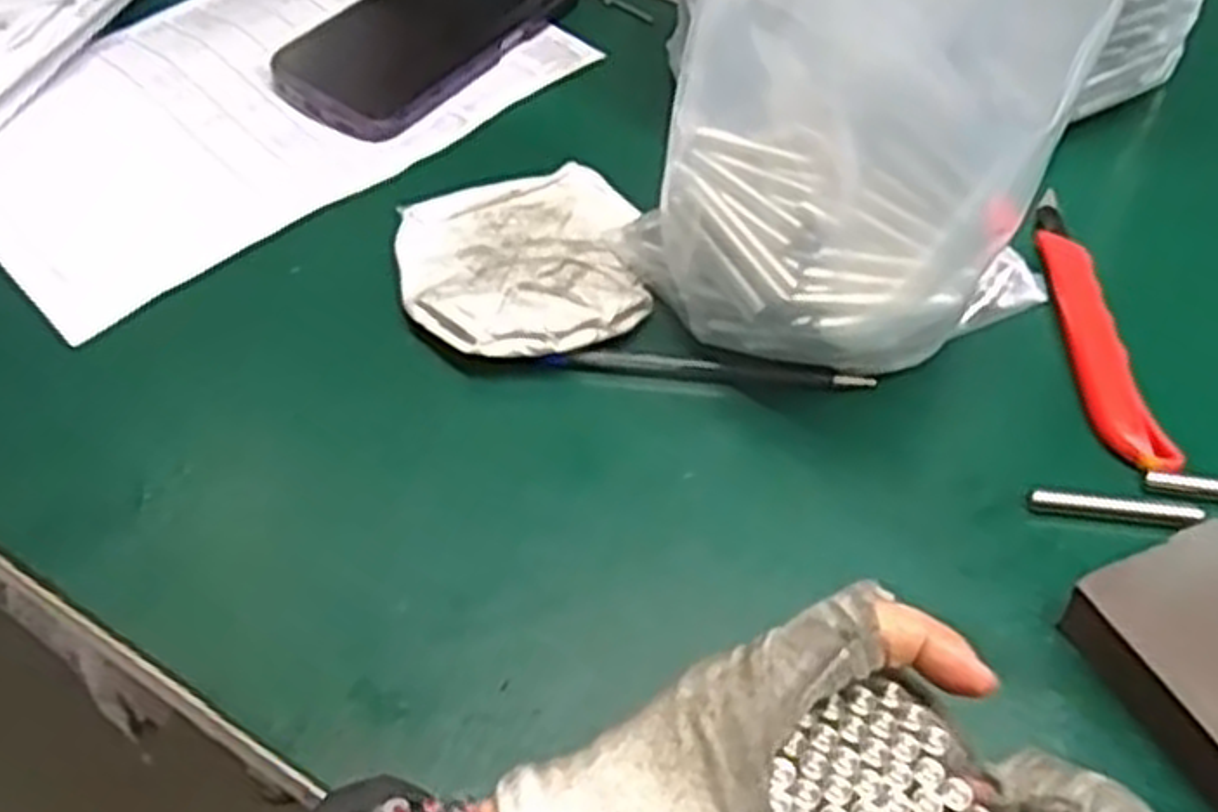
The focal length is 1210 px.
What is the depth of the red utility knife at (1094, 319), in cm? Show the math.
Edges: (1044, 195), (1174, 472)
Physical span across the line of sight ≈ 12.4 cm
Span in pixels = √((1174 - 1044)² + (472 - 195)²) = 306 px
Distance = focal length · physical span / span in pixels = 1210 · 12.4 / 306 = 49.0 cm
